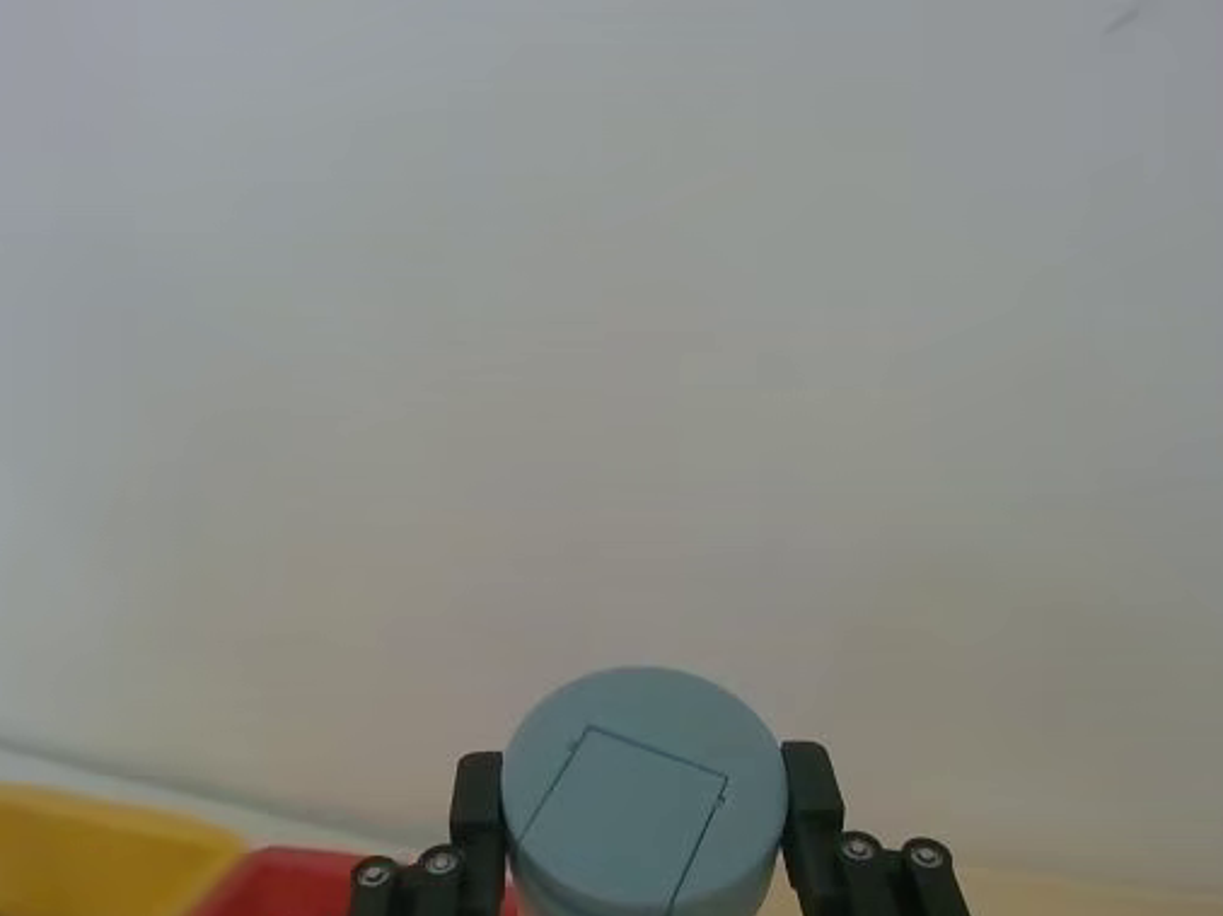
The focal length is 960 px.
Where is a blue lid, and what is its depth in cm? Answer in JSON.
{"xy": [639, 832], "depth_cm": 15.2}
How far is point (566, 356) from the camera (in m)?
0.342
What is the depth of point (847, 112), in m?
0.285
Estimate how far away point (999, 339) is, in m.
0.297
